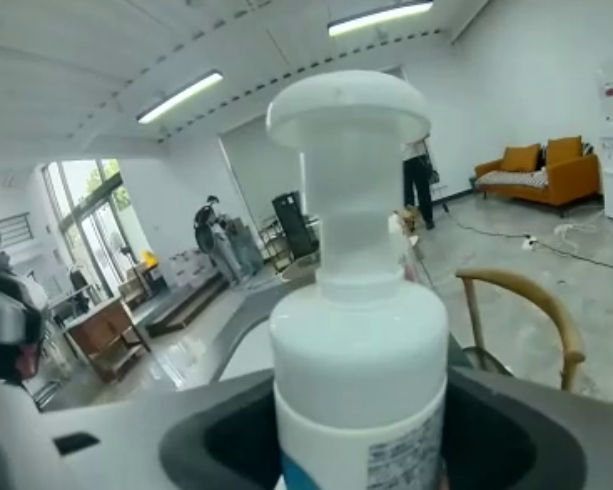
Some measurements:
the spot at pixel x=463, y=209-the spot at pixel x=227, y=340 closer to camera ... The spot at pixel x=227, y=340
the spot at pixel x=187, y=295 observed depth ... 12 feet
the spot at pixel x=500, y=106 distance to camera ... 8 feet
